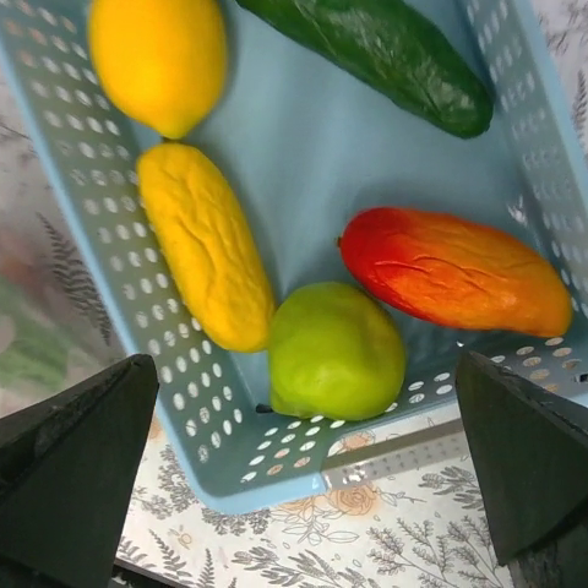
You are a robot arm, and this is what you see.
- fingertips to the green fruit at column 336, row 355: 10 cm.
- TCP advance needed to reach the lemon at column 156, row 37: 17 cm.
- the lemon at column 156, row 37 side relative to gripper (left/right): Left.
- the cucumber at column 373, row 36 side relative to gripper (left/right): Right.
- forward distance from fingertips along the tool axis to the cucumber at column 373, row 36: 17 cm.
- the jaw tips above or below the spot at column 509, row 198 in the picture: Below.
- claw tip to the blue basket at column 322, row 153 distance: 18 cm.
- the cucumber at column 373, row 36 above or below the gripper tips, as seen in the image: Above.
